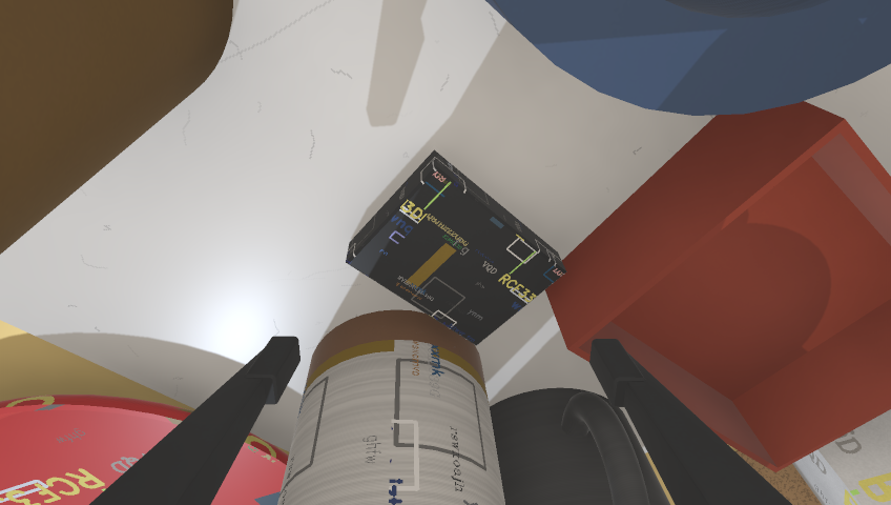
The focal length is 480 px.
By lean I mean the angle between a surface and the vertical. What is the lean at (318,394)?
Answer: around 0°
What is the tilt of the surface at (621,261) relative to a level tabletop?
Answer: around 90°
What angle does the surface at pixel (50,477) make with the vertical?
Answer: around 90°
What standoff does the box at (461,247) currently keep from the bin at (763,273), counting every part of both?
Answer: around 4 mm
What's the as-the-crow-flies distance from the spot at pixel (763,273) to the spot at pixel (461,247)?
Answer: around 109 mm
